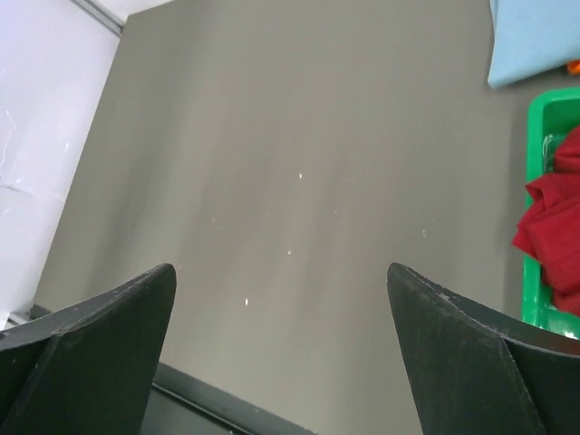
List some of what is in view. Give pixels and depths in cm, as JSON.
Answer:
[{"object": "red shirt", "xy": [553, 227], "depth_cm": 25.5}]

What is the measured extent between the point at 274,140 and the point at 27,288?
69.4 cm

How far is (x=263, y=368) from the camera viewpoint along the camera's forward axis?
0.443 m

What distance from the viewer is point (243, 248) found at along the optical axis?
506mm

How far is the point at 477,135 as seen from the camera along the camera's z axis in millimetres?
387

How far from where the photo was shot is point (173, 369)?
1.689 feet

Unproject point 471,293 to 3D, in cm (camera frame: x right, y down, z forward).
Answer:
(18.2, 7.3, 35.2)

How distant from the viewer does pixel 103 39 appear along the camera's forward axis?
0.879 metres

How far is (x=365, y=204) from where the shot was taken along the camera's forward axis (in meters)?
0.432

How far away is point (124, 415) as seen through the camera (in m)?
0.102

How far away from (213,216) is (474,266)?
1.197ft

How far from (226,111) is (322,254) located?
31.2 centimetres

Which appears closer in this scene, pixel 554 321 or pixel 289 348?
pixel 554 321

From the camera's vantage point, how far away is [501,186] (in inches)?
14.30

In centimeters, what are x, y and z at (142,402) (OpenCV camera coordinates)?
(-4.8, 6.0, 11.5)

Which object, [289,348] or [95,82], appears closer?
[289,348]

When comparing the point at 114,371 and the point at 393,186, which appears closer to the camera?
the point at 114,371
